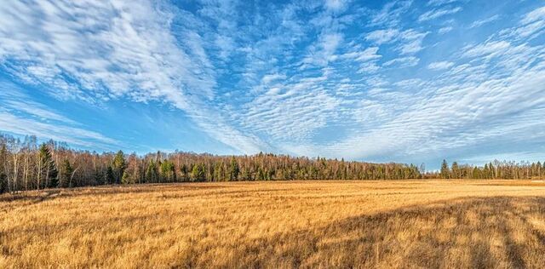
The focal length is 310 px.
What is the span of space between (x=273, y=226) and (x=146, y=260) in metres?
4.80

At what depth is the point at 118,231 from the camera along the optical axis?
9820 mm

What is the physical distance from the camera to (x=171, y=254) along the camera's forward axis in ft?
22.6

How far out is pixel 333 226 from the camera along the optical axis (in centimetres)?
1059

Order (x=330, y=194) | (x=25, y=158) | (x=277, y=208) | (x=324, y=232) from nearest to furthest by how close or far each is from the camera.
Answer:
(x=324, y=232) < (x=277, y=208) < (x=330, y=194) < (x=25, y=158)

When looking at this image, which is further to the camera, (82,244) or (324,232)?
(324,232)

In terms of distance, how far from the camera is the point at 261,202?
880 inches

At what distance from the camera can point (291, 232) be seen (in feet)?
31.3

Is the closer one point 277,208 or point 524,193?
point 277,208

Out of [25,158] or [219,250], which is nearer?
[219,250]

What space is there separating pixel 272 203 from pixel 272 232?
37.5 ft

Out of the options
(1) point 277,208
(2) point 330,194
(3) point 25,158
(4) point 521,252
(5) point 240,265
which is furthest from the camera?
(3) point 25,158

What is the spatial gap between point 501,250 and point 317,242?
4.37 metres

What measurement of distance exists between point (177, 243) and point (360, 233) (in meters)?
5.29

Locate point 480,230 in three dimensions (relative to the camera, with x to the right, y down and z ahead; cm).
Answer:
(675, 311, 1005)

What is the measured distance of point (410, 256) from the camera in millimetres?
6871

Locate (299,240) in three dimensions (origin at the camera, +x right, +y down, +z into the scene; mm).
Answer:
(728, 2876, 8406)

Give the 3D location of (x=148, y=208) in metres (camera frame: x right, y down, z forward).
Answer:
(-7.33, 4.36, 18.33)

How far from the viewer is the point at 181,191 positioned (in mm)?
41000

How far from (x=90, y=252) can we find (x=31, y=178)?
2504 inches

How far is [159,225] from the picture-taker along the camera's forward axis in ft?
37.1

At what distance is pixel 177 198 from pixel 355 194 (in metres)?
17.4

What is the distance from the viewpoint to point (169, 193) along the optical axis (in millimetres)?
34875
